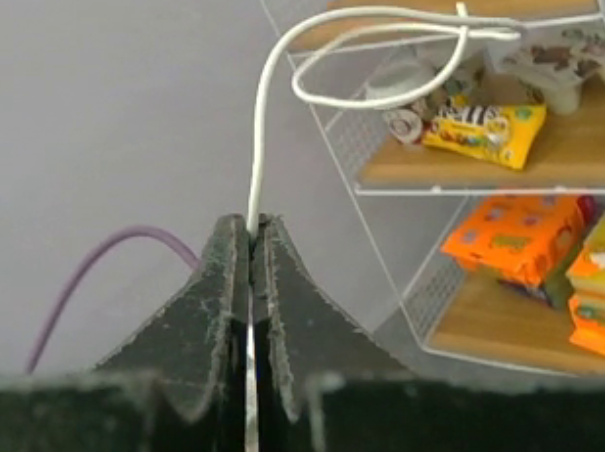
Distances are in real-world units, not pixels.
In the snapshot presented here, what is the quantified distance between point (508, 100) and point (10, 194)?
1.633 ft

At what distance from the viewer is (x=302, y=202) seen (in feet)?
3.112

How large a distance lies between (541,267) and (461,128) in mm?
185

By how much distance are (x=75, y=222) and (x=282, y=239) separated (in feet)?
2.260

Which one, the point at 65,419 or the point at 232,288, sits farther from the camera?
the point at 232,288

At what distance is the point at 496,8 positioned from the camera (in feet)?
1.923

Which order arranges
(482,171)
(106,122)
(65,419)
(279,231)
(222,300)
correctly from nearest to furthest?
1. (65,419)
2. (222,300)
3. (279,231)
4. (482,171)
5. (106,122)

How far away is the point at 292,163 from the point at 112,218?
233mm

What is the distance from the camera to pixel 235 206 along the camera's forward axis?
90.2 cm

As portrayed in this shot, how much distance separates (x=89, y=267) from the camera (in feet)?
2.641

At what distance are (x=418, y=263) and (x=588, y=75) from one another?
1.495 feet

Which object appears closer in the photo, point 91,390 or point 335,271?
point 91,390

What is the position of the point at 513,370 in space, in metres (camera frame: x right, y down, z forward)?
(0.225, 0.153, 0.852)

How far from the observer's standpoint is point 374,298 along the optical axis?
1.062 m

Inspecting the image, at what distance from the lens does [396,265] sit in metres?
1.070

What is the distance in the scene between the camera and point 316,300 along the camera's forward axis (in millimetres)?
104

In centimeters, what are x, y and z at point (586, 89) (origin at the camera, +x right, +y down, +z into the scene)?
(27.4, -13.3, 74.3)

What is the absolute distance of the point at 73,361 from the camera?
0.828 meters

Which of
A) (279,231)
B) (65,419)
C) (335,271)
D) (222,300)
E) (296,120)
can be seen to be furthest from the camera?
(335,271)

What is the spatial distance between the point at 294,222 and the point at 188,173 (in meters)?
0.163

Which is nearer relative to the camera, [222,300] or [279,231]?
[222,300]

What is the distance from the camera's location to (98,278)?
0.818 metres

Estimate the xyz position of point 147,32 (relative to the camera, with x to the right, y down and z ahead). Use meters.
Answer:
(-0.160, -0.201, 0.771)
